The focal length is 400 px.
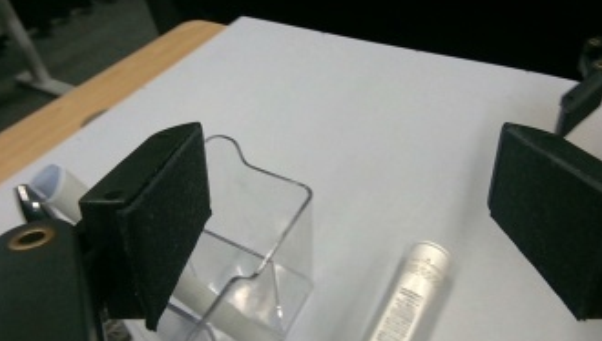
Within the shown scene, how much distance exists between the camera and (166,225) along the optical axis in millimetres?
84

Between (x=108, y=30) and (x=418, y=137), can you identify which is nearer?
(x=418, y=137)

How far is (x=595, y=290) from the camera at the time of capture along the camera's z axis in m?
0.069

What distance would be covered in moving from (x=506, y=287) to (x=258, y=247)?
162mm

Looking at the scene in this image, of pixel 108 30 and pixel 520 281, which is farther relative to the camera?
pixel 108 30

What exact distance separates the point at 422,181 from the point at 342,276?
11.0 centimetres

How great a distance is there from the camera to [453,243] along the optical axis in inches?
10.84

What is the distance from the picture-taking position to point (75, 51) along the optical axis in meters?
1.851

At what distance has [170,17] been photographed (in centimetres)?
139.4

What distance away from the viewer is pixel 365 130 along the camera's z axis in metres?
0.369

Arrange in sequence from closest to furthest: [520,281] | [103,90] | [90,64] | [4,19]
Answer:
[520,281]
[103,90]
[4,19]
[90,64]

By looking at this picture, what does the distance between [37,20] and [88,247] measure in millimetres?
2338

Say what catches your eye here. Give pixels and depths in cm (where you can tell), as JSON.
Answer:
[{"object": "box", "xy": [254, 247]}, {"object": "tube", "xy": [404, 310], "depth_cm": 22.1}]

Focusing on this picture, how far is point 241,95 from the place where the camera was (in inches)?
16.51

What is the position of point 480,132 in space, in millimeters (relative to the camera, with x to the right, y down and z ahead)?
(167, -36, 359)

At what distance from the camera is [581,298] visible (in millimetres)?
71

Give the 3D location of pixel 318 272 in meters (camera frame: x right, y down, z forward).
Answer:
(0.012, 0.068, 0.266)

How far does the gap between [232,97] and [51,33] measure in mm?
2055
